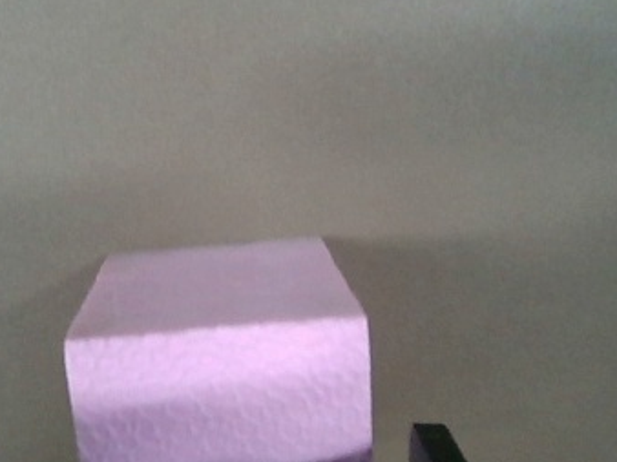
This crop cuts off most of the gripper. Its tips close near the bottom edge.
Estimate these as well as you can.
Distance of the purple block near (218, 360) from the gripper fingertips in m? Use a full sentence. Distance from the claw tips to the purple block near (218, 360) is estimated at 0.042 m.
